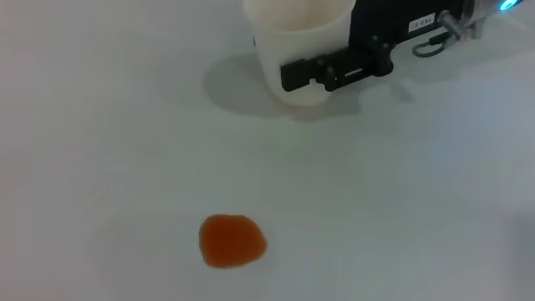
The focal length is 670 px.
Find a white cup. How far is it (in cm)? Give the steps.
Pixel: (299, 2)
Endpoints: (249, 21), (348, 39)
Size in the image = sqrt((348 - 249)^2 + (39 - 21)^2) = 101 px
Physical size ≈ 6.4 cm
Distance from the camera = focal length * physical size / size in the image = 670 * 6.4 / 101 = 42.5 cm
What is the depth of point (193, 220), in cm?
40.3
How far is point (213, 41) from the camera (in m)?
0.536
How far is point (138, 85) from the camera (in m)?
0.483
